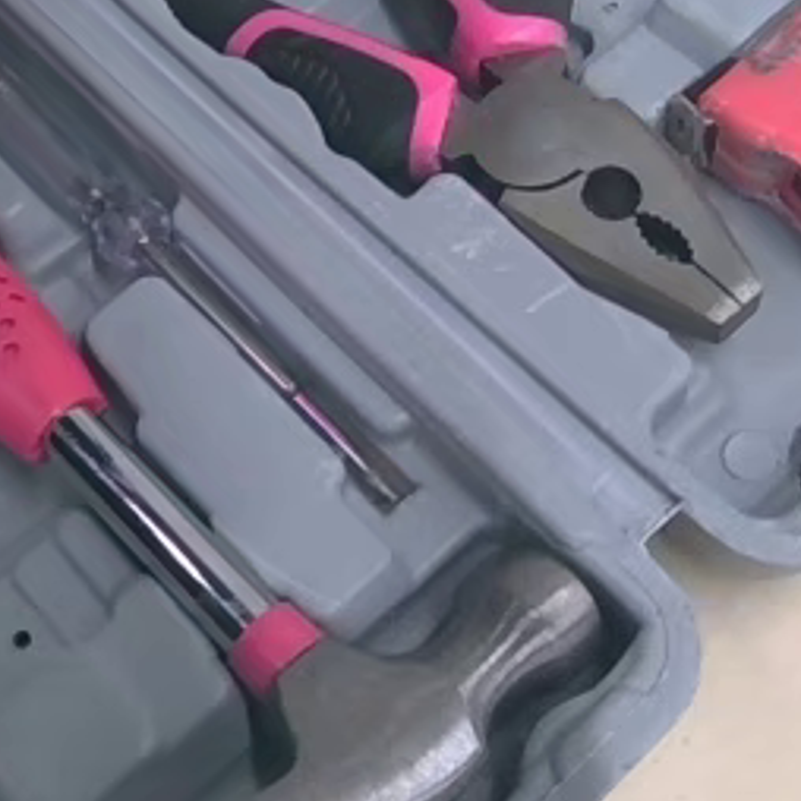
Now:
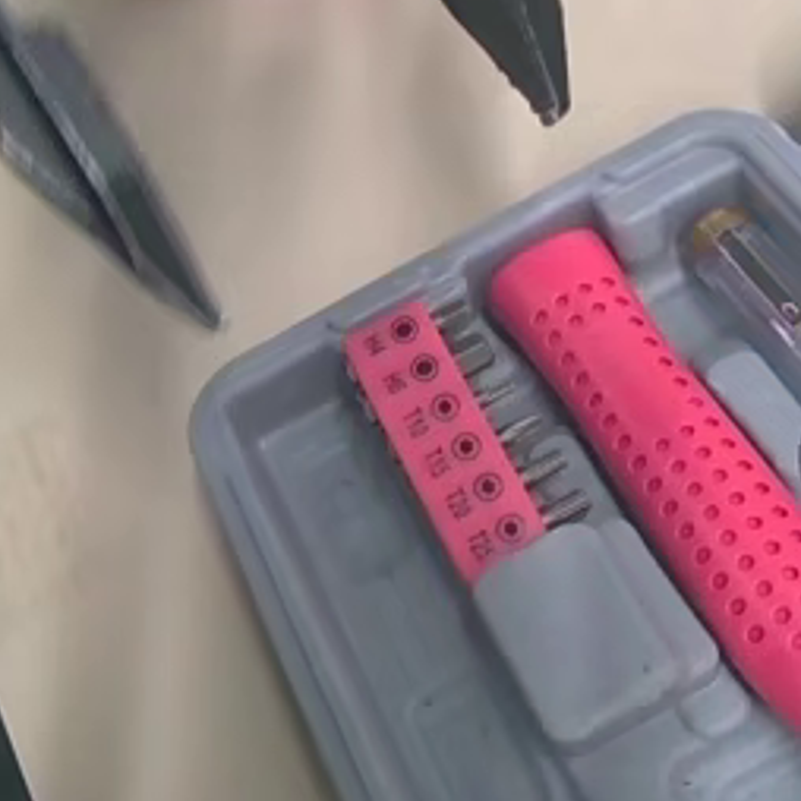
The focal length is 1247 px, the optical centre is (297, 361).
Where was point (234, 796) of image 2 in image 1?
out of view
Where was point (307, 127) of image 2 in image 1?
out of view
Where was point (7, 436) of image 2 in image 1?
out of view
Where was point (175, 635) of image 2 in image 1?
out of view
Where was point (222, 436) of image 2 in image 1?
out of view
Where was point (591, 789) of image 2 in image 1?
out of view
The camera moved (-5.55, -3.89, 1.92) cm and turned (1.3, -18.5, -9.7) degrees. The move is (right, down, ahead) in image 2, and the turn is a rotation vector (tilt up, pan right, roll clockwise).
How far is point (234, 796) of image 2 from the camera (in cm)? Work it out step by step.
Match in image 1: out of view, so can't triangulate
Depth ≈ 20.8 cm
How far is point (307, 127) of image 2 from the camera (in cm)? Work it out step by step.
Match in image 1: out of view, so can't triangulate
Depth ≈ 27.8 cm
